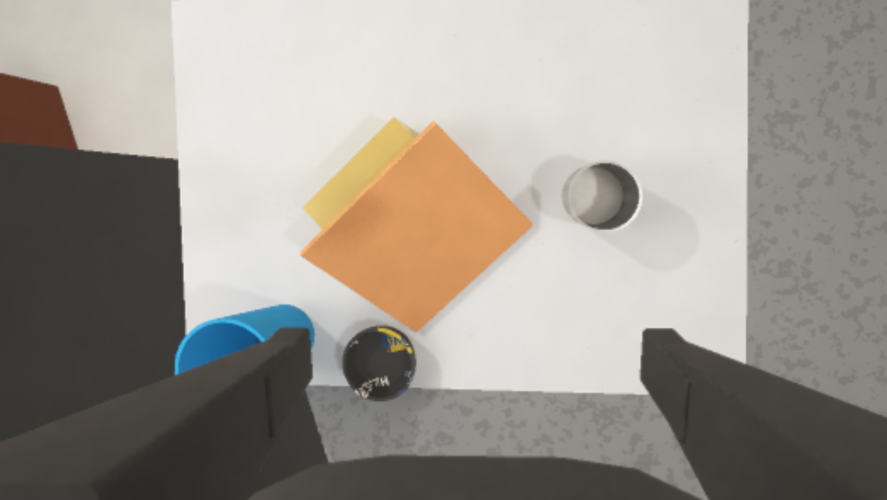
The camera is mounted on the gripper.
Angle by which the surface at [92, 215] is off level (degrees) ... 90°
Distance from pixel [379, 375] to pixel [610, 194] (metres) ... 0.264 metres
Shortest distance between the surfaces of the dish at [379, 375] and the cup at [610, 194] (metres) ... 0.179 metres
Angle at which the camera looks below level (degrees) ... 79°
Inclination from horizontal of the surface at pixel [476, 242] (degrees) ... 33°
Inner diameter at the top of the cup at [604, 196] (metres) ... 0.051 metres
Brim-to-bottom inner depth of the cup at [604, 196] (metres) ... 0.048 metres
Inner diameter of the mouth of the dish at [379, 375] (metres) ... 0.060 metres
